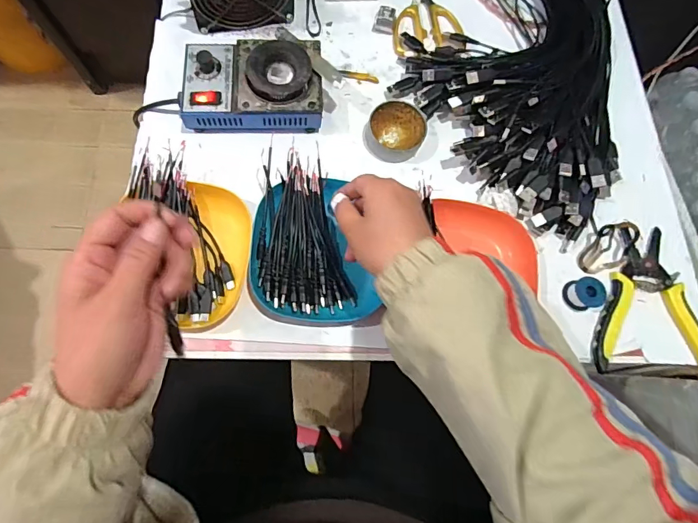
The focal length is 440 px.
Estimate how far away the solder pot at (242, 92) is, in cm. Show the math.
Edges: (181, 88), (323, 88)
Real span ≈ 15.5 cm
Apparent span = 323 - 181 = 142 px
Distance from the camera = focal length × real span / apparent span = 440 × 15.5 / 142 = 48.0 cm
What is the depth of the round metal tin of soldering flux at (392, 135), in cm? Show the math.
Edges: (394, 100), (394, 162)
Real span ≈ 7.1 cm
Apparent span = 162 - 100 = 62 px
Distance from the camera = focal length × real span / apparent span = 440 × 7.1 / 62 = 50.4 cm
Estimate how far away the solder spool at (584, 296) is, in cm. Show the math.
Edges: (561, 293), (607, 294)
Real span ≈ 4.6 cm
Apparent span = √((607 - 561)² + (294 - 293)²) = 46 px
Distance from the camera = focal length × real span / apparent span = 440 × 4.6 / 46 = 44.0 cm
